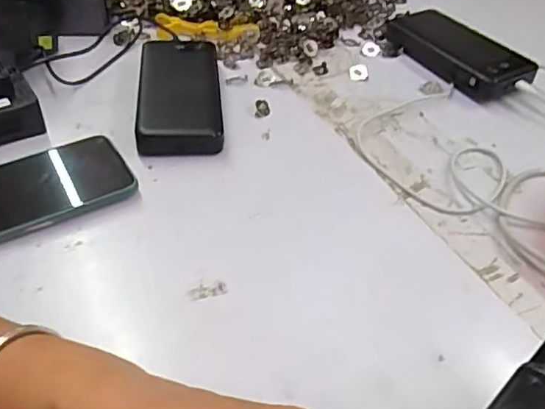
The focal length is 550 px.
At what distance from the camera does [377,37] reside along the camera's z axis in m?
0.644

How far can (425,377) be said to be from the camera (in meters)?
0.341

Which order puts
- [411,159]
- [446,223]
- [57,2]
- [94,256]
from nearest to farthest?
1. [94,256]
2. [446,223]
3. [411,159]
4. [57,2]

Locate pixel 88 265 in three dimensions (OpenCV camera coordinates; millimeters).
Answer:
(-126, 42, 376)

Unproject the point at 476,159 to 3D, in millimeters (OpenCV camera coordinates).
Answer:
(182, -39, 493)

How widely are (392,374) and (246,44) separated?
1.300 feet

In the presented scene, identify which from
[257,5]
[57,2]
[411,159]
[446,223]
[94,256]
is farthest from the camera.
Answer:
[257,5]

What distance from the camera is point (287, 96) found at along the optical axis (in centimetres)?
54.3

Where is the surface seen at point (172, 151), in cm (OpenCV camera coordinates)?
(-8.4, -4.4, 46.4)

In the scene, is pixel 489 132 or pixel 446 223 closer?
pixel 446 223

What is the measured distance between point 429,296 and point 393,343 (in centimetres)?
4.6

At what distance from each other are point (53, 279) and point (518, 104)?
0.454 meters

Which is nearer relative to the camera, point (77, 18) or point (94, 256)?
point (94, 256)

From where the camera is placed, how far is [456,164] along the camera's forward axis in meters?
0.488

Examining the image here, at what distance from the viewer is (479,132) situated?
0.517 meters

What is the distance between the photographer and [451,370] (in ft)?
1.121

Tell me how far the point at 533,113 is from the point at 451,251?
217mm

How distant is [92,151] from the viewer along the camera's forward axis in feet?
1.469

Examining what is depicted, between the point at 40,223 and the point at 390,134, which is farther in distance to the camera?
the point at 390,134

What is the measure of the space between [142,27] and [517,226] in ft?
1.412

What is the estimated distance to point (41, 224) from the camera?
393mm

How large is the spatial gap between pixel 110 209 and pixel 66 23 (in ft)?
0.889

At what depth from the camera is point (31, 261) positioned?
376 millimetres
